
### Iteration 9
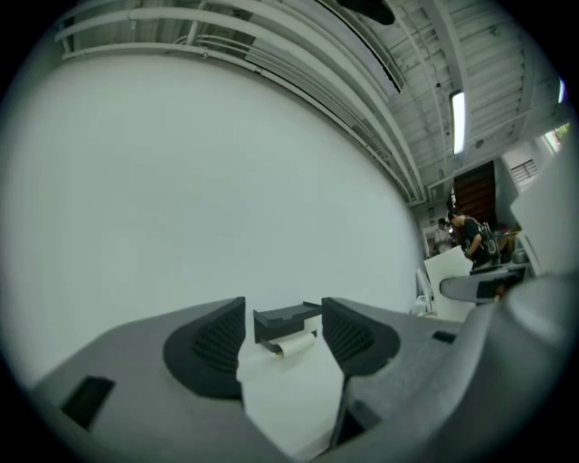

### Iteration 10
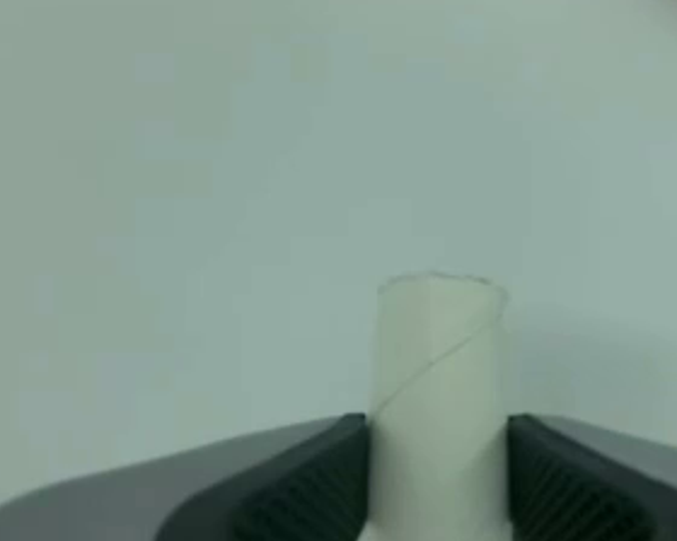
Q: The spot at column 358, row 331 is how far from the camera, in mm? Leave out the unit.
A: 254
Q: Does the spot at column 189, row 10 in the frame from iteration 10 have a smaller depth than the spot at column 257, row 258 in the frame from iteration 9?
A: yes
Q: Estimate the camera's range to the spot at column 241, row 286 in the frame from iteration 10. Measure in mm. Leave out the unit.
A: 248
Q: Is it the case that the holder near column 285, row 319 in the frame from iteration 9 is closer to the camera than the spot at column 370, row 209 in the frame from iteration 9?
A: yes
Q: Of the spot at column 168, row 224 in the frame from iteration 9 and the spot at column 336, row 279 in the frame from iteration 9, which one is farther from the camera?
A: spot at column 336, row 279 in the frame from iteration 9
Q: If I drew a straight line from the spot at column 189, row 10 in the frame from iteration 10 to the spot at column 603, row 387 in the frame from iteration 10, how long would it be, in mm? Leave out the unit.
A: 517
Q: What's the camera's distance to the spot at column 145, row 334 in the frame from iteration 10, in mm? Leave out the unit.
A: 233
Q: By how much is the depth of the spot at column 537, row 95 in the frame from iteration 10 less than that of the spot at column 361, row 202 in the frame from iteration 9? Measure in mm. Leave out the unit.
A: 562
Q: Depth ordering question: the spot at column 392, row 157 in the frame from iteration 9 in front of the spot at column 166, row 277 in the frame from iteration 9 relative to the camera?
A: no
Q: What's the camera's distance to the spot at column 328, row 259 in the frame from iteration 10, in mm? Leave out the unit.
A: 261
